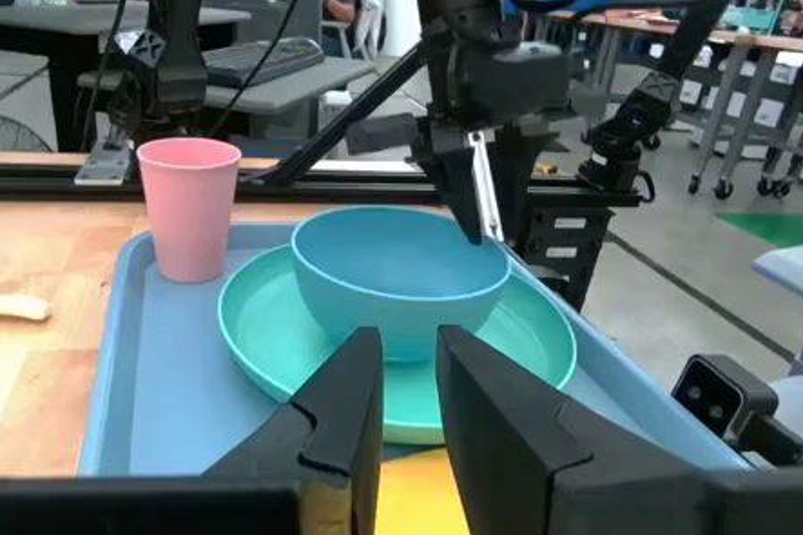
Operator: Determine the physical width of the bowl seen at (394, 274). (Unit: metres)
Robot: approximately 0.146 m
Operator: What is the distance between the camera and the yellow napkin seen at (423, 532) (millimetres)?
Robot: approximately 290 mm
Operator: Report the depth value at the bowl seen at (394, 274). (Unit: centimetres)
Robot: approximately 47.9 cm
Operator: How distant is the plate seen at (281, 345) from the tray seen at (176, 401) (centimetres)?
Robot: approximately 8.3 cm
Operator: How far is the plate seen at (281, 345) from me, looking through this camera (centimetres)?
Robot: approximately 41.9 cm
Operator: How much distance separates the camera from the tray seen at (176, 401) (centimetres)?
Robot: approximately 36.7 cm
